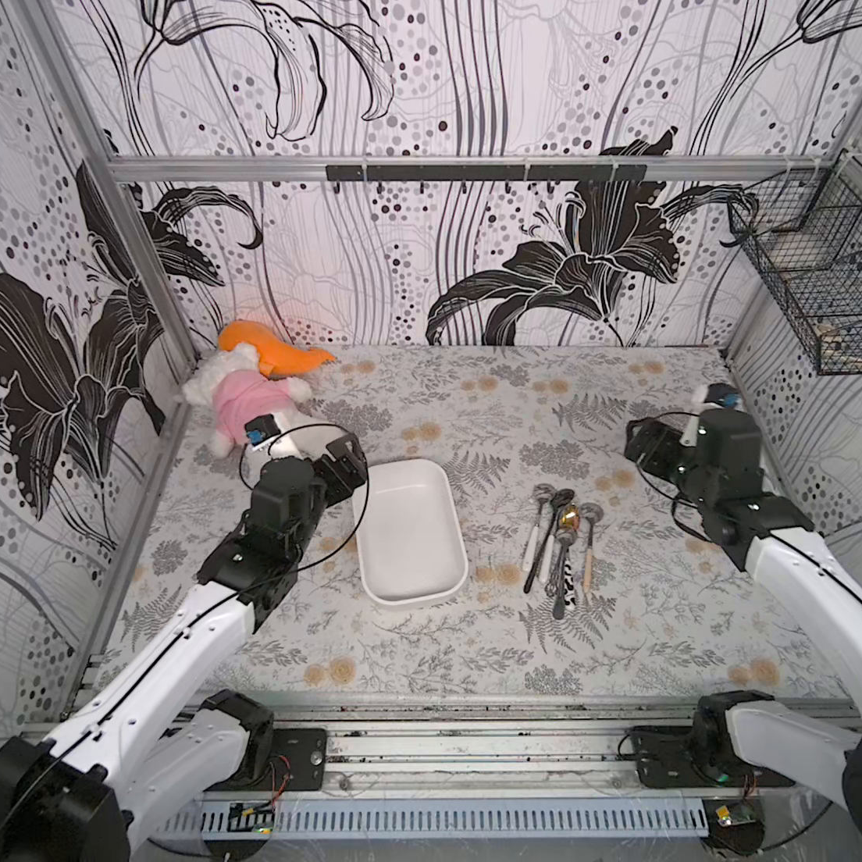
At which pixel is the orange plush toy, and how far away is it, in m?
(276, 355), 1.174 m
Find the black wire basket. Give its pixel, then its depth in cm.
(854, 274), 90.0 cm
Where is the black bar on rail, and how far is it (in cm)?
(358, 172), 92.7 cm
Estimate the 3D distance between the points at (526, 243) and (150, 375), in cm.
77.9
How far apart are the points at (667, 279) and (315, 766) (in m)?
1.04
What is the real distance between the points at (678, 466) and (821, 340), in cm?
25.3
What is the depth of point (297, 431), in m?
0.68
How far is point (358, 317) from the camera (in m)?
1.22
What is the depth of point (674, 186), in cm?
99.4
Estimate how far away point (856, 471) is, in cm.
92.1
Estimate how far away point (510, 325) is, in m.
1.24
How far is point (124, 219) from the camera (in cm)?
99.2
